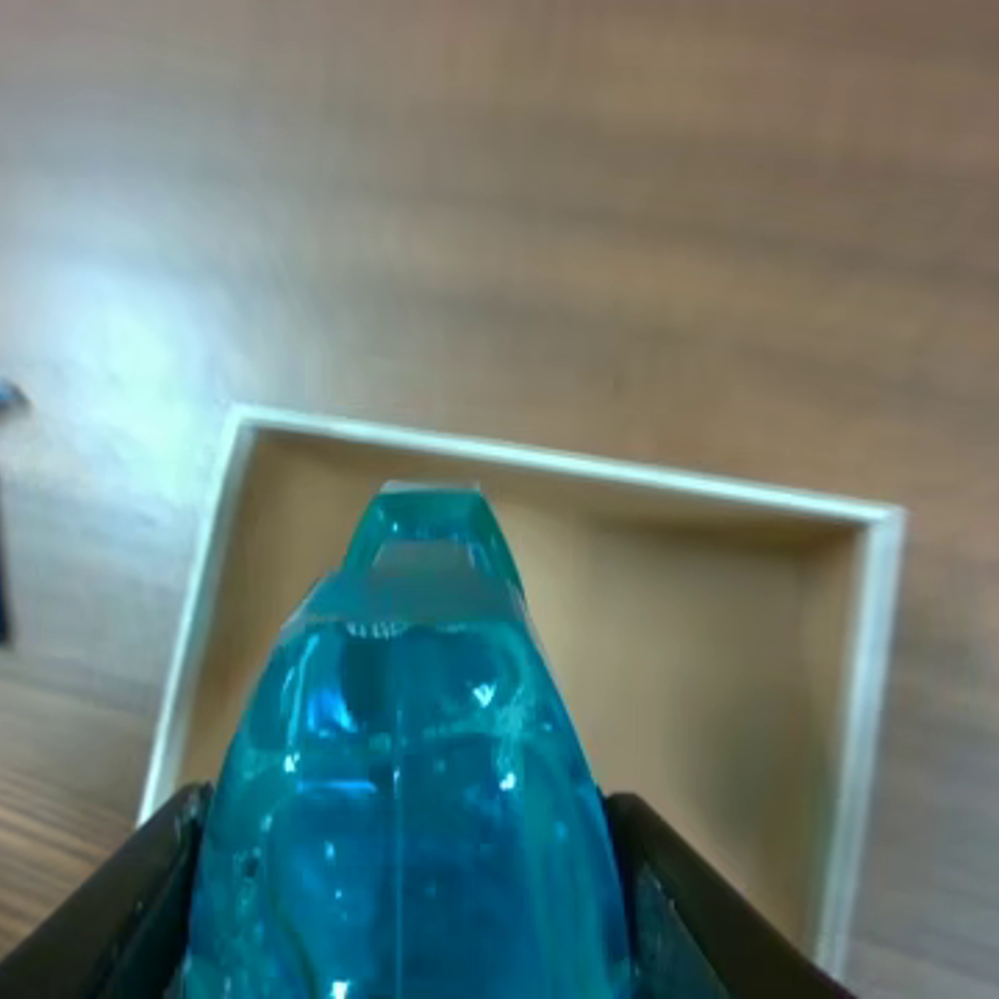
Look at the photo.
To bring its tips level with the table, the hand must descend 25.3 centimetres.
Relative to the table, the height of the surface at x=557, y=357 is 0.0 centimetres.
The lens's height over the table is 35.1 centimetres.
